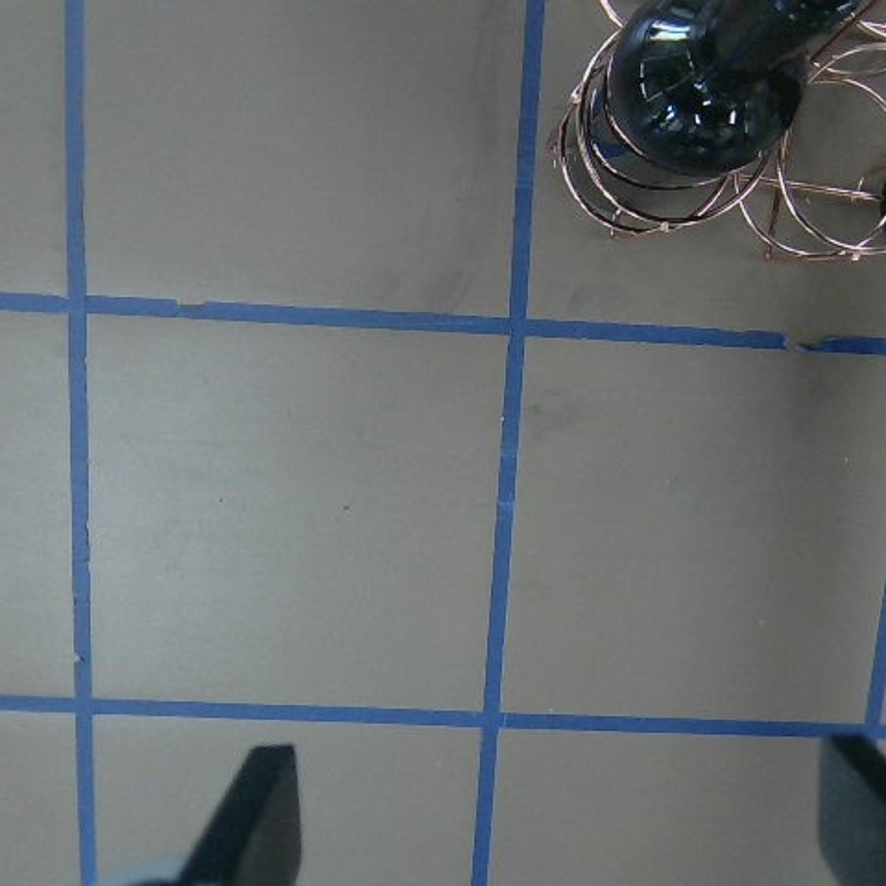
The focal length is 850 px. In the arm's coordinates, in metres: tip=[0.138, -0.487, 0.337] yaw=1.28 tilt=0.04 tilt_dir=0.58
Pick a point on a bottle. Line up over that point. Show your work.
Bottle: pixel (704, 78)
Spot straight below the gripper: (496, 476)
Offset right in the picture ≈ 0.066 m
Offset up in the picture ≈ 0.164 m
Picture right, in the arm's axes = (cos(yaw), sin(yaw)) = (cos(1.28), sin(1.28)) = (0.287, 0.958)
Picture up, in the arm's axes = (-sin(yaw), cos(yaw)) = (-0.958, 0.287)
Move = offset right × picture right + offset up × picture up = 0.066 × (0.287, 0.958) + 0.164 × (-0.958, 0.287) = (-0.138, 0.110) m
Goal = tip + move = (0.138, -0.487) + (-0.138, 0.110) = (0.000, -0.377) m
Length of the move = √((-0.138)² + 0.110²) = 0.176 m
Lined up before moving (within 0.02 m)? 0.176 ≥ 0.02, so no
